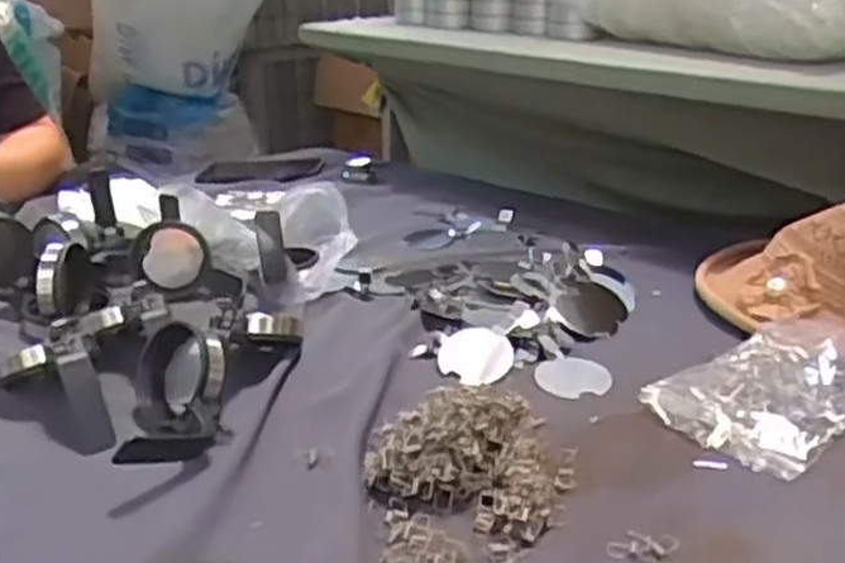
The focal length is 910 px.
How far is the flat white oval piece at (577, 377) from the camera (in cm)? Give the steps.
Edge pixels: (533, 375), (612, 383)
Physical size ≈ 6.0 cm
Size in pixels = √((612 − 533)² + (383 − 375)²) = 79 px
Depth = focal length × physical size / size in pixels = 910 × 6.0 / 79 = 69.1 cm
